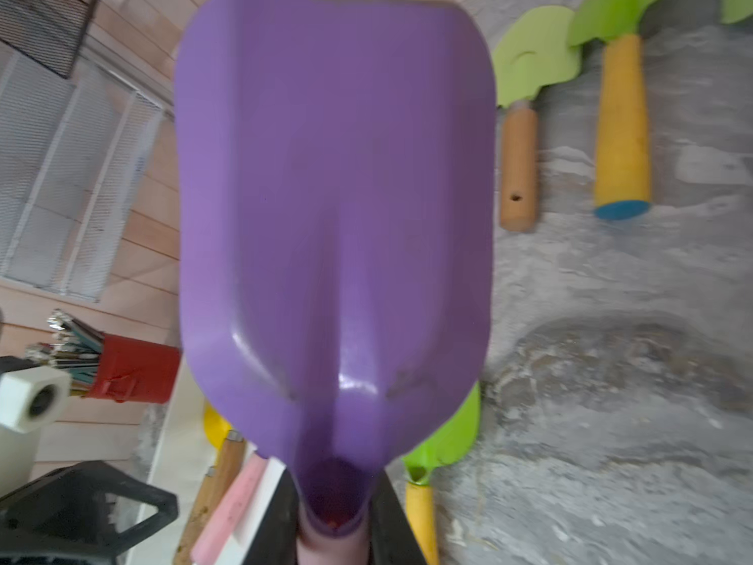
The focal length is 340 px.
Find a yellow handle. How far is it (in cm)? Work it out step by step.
Position in the image: (624, 136)
Edges: (622, 36), (622, 218)
Apparent span = 218 - 36 = 182 px
Physical span ≈ 10.2 cm
Distance from the camera = focal length × physical span / apparent span = 340 × 10.2 / 182 = 19.1 cm
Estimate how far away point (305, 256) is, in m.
0.064
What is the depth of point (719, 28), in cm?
19.4
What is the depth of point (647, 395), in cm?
17.5
